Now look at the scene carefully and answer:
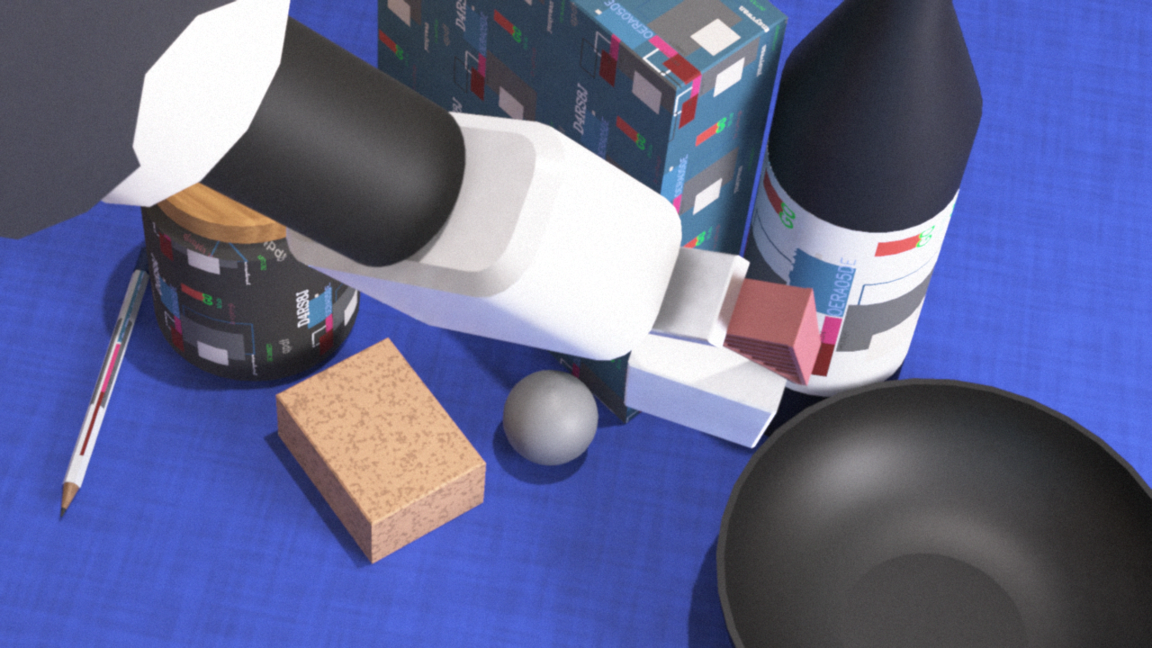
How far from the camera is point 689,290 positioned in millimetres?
585

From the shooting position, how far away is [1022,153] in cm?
110.0

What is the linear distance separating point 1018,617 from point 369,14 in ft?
1.400

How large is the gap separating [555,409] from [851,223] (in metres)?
0.156

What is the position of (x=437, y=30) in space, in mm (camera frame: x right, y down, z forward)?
(-55, -118, 932)

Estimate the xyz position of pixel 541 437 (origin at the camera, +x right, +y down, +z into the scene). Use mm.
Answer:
(-14, 47, 953)

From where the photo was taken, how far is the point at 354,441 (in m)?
0.943

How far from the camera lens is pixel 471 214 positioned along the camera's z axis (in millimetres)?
559

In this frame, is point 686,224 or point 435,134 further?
point 686,224

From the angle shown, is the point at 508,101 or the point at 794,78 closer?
the point at 794,78

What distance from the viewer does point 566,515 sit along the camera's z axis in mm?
967

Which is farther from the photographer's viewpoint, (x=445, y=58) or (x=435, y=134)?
(x=445, y=58)

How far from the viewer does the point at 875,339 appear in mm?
934

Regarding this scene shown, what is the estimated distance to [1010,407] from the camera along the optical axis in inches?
37.73

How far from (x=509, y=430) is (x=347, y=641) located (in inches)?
4.32

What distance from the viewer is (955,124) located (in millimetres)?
845

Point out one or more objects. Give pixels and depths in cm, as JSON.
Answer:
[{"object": "box", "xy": [381, 449], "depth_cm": 94.2}]

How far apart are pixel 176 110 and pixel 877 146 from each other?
404mm
